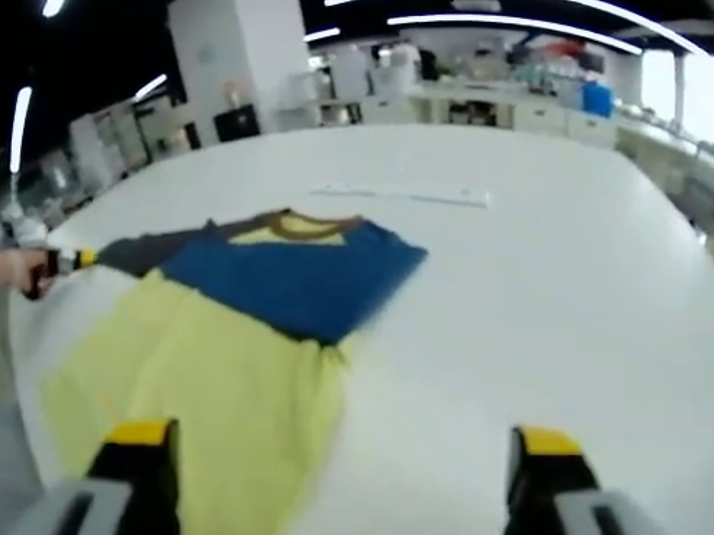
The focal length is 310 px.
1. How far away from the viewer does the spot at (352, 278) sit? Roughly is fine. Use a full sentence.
The spot at (352, 278) has a depth from the camera of 290 millimetres.
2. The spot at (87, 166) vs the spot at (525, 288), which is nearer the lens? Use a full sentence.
Out of the spot at (87, 166) and the spot at (525, 288), closest to the camera is the spot at (525, 288).
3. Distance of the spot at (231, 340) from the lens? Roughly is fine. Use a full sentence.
The picture puts the spot at (231, 340) at a depth of 248 millimetres.
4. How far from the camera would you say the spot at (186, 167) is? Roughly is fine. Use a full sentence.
Relative to the camera, the spot at (186, 167) sits at a depth of 1005 millimetres.
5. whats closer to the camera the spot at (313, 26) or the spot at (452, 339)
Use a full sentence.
Weighing the spot at (313, 26) against the spot at (452, 339) for camera distance, the nearer is the spot at (452, 339).
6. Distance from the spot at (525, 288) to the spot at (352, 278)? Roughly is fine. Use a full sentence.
From the spot at (352, 278) to the spot at (525, 288) it is 168 millimetres.
